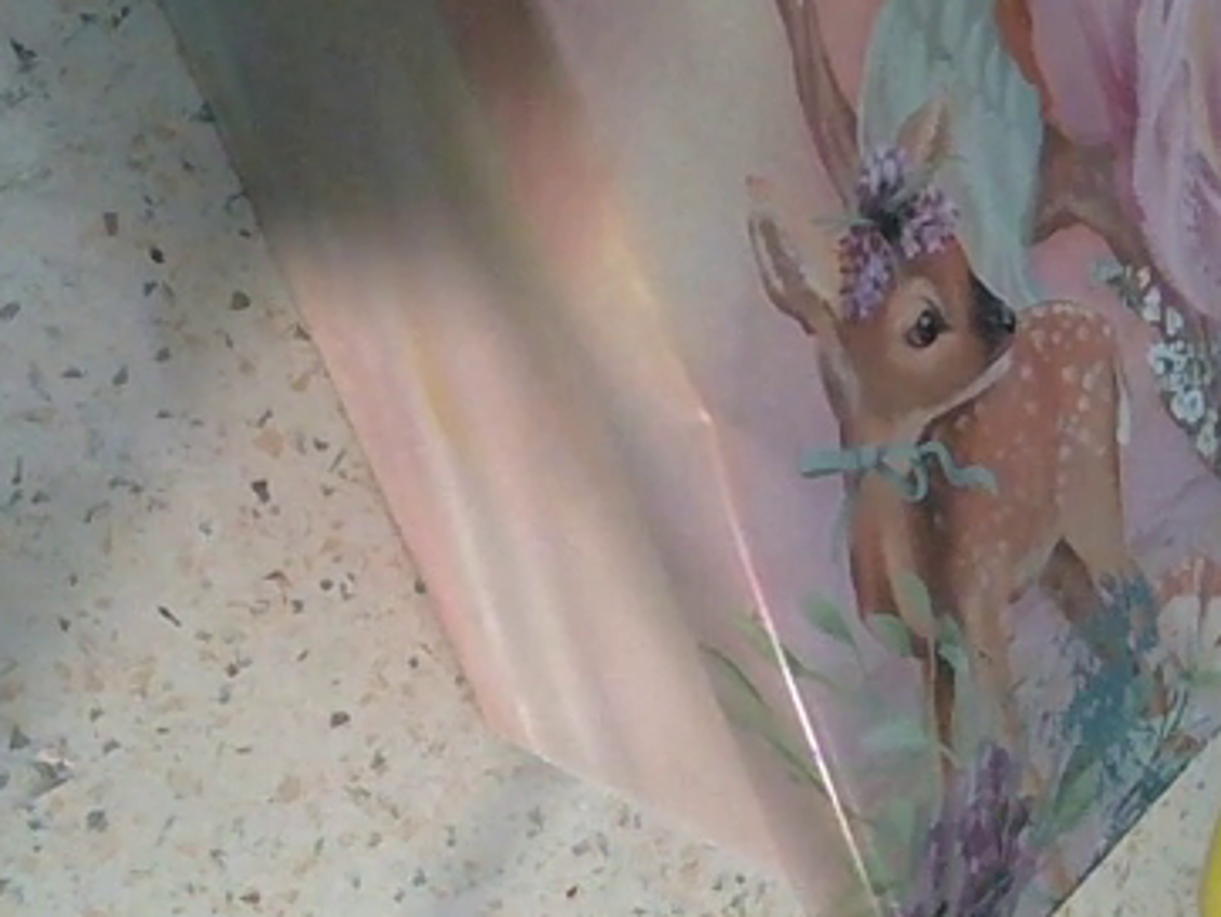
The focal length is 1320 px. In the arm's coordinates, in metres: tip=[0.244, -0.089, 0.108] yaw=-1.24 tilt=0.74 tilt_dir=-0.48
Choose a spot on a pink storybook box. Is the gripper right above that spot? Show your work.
Pink storybook box: at (807, 227)
Where the gripper would land: (152, 621)
Offset right in the image ≈ 0.034 m
Offset up in the image ≈ 0.046 m
Image right, in the arm's axes = (cos(yaw), sin(yaw)) = (cos(-1.24), sin(-1.24)) = (0.325, -0.946)
Image up, in the arm's axes = (-sin(yaw), cos(yaw)) = (0.946, 0.325)
Move = offset right × image right + offset up × image up = 0.034 × (0.325, -0.946) + 0.046 × (0.946, 0.325) = (0.055, -0.017) m
Target = tip + move = (0.244, -0.089) + (0.055, -0.017) = (0.299, -0.106) m
Distance to move = √(0.055² + (-0.017)²) = 0.058 m
Lined up (within 0.02 m)? 0.058 ≥ 0.02, so no
